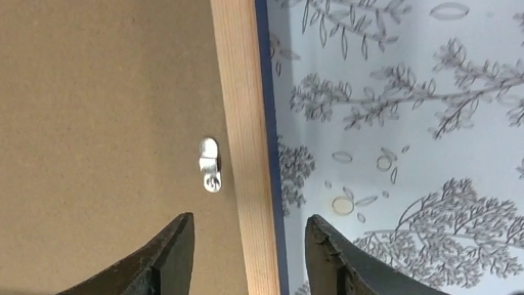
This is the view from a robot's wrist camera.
What distance along the pointing axis separates the jaws from the small metal clip located at 209,151? In m, please. A rough figure will do.
0.04 m
Looking at this frame, should the TCP go left to align with the small metal clip located at 209,151?
(a) No
(b) Yes
b
